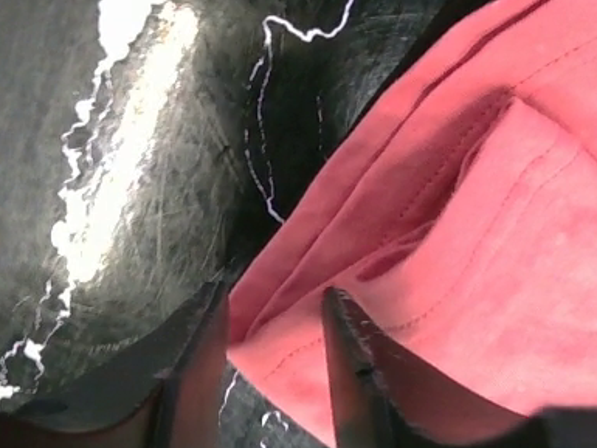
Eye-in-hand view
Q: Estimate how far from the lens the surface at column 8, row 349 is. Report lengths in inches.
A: approx. 6.6 inches
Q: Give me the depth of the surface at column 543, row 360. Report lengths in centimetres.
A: approx. 15.3 centimetres
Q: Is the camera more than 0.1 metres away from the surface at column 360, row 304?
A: yes
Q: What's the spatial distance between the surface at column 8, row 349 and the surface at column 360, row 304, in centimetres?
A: approx. 10.2 centimetres
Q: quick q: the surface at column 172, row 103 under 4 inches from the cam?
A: no
